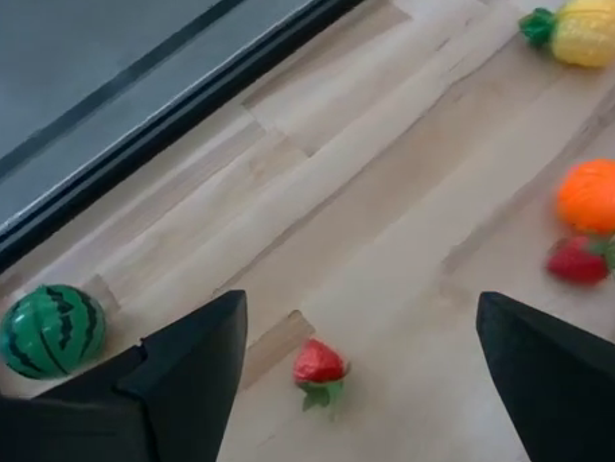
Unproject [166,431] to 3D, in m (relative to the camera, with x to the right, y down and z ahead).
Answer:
(-0.021, 0.030, 0.065)

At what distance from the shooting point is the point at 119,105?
63.13 inches

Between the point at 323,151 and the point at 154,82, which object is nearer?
the point at 323,151

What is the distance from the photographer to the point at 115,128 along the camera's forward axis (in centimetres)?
156.5

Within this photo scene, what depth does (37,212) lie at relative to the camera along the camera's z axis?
0.365 meters

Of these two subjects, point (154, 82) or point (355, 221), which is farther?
point (154, 82)

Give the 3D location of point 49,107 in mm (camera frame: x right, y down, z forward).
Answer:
(-963, -462, 1653)

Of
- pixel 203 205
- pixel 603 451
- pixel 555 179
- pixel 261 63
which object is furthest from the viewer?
pixel 261 63

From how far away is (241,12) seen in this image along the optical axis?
1.678 meters

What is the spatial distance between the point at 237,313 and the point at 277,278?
22.9 cm

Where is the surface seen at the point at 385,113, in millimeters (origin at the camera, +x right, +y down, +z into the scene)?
(65, -97, 361)

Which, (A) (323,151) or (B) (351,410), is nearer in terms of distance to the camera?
(B) (351,410)

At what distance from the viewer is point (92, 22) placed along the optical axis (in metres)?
1.764

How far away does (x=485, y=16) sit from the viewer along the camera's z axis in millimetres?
382

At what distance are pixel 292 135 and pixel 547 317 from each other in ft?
0.997

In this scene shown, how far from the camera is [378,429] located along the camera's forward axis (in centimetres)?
27.3

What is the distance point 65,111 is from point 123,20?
43.7 cm

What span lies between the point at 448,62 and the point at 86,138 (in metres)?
1.516

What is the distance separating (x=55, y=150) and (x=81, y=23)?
578 millimetres

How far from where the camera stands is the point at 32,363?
0.277 m

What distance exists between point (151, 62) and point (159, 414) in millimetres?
1811

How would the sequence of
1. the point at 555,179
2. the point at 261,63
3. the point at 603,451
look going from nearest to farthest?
1. the point at 603,451
2. the point at 555,179
3. the point at 261,63

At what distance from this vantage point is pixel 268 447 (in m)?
0.280
